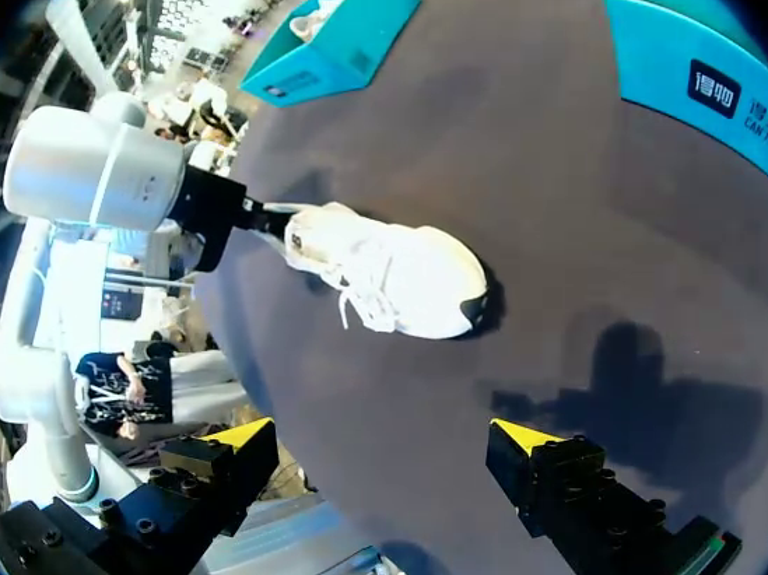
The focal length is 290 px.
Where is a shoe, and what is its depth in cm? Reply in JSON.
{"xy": [411, 281], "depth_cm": 24.3}
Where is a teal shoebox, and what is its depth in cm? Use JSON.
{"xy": [294, 72], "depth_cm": 39.1}
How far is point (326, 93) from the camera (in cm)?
46.3
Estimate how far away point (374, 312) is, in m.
0.269
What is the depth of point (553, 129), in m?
0.224
